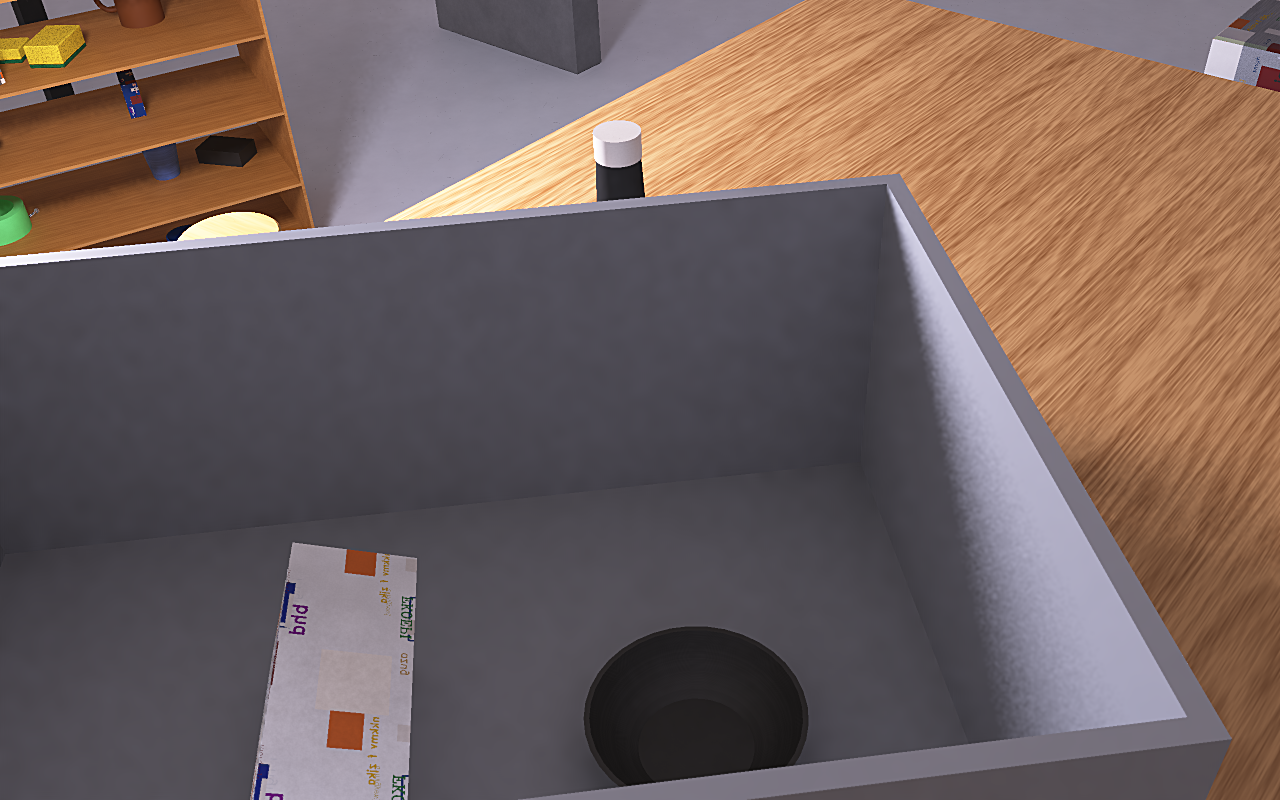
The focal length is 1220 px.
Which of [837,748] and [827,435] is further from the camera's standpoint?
[827,435]

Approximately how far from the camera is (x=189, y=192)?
7.853 feet

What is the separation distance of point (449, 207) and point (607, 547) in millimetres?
483

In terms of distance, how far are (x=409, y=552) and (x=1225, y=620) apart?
1.660ft

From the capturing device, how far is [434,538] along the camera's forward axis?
0.81 m

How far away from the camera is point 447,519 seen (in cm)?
81.9

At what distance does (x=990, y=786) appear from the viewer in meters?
0.41

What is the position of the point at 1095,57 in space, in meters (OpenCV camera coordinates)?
(0.507, -0.381, 1.356)

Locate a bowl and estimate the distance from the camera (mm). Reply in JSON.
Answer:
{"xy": [694, 708], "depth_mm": 686}

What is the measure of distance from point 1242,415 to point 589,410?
47.1 centimetres

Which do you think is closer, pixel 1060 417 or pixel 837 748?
pixel 837 748

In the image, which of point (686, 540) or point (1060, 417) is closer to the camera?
point (686, 540)

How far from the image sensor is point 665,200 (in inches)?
27.82

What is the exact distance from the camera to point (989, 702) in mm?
623

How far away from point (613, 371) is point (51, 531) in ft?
1.27

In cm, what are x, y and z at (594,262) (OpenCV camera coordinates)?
(-2.7, -8.1, 72.2)

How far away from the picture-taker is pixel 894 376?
738 millimetres

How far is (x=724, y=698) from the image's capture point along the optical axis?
68.8 centimetres
